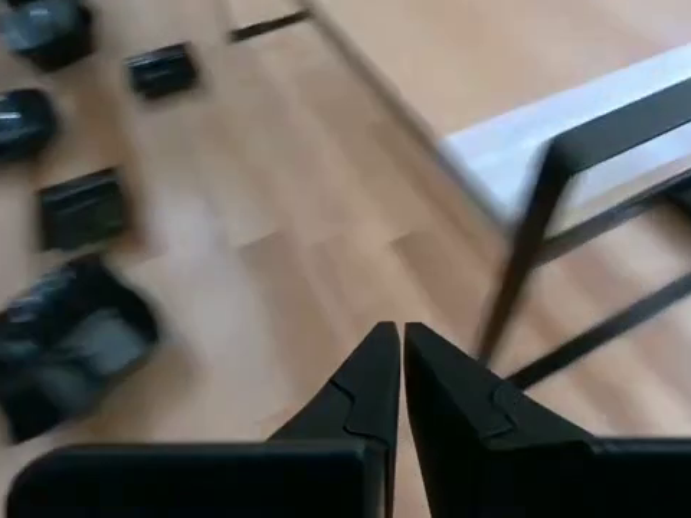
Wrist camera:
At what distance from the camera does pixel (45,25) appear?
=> 46.1 centimetres
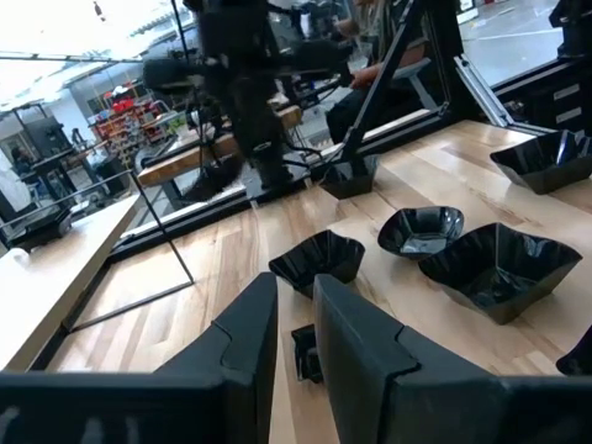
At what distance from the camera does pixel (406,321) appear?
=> 34.4 centimetres
